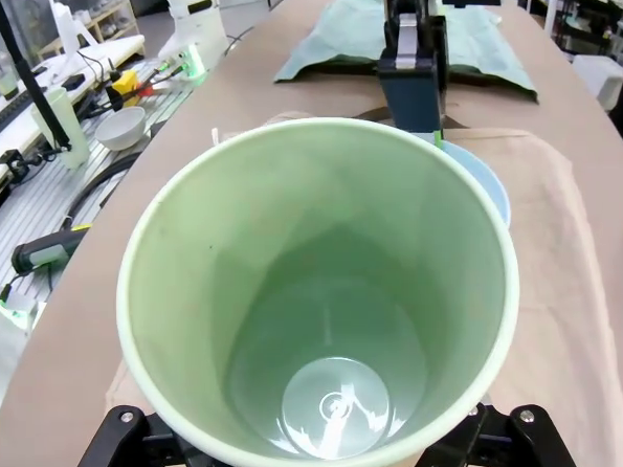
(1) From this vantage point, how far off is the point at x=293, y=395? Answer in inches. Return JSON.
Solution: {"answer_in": 6.3}
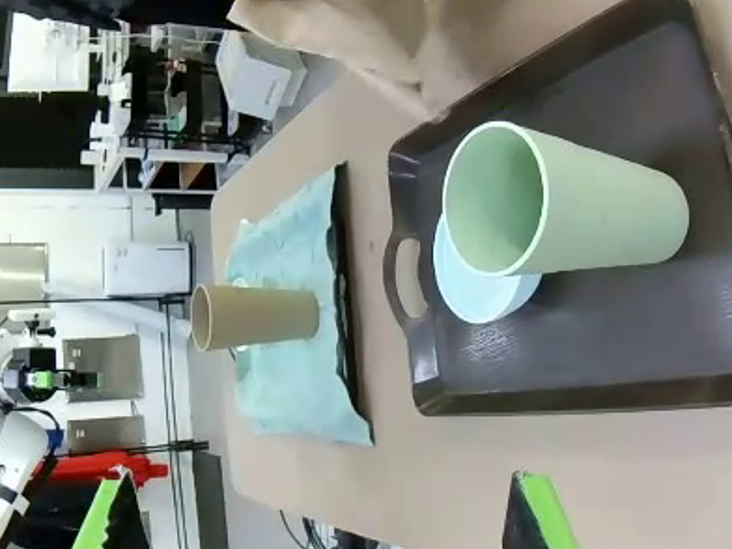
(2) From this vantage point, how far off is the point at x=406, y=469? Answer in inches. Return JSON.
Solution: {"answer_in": 28.8}
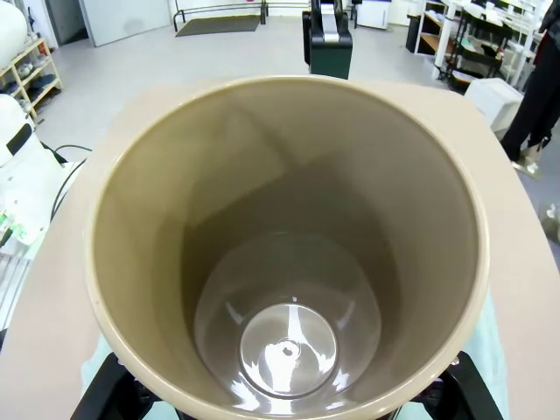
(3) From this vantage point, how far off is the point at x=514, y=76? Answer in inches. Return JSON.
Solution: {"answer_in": 85.4}
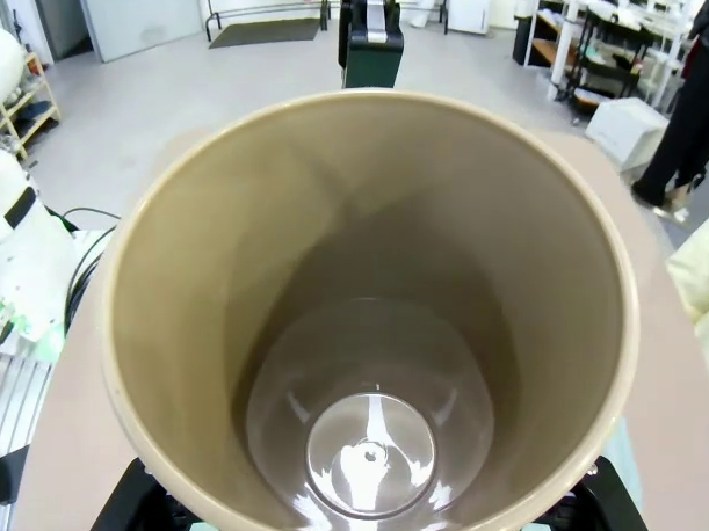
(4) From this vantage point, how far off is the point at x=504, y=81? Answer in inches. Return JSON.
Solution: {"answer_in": 99.6}
